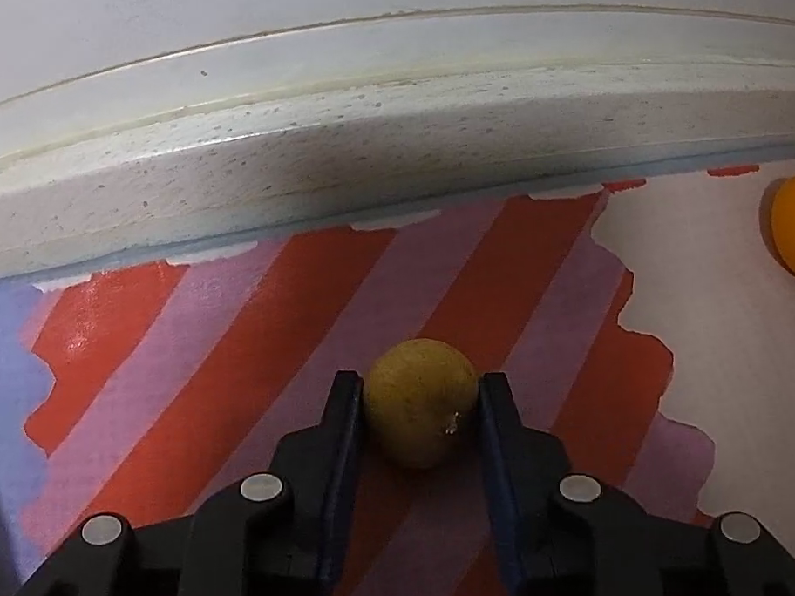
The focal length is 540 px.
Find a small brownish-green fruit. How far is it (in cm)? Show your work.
Position in the image: (421, 411)
Opposite edges: (364, 376), (467, 425)
Apparent size = sqrt((467 - 364)**2 + (425 - 376)**2) = 114 px
Real size ~ 2.4 cm
Depth = focal length * real size / apparent size = 540 * 2.4 / 114 = 11.4 cm
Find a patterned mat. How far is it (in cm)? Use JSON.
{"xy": [268, 324], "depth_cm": 13.6}
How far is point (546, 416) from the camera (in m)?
0.125
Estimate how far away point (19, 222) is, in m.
0.123
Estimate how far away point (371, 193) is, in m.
0.148
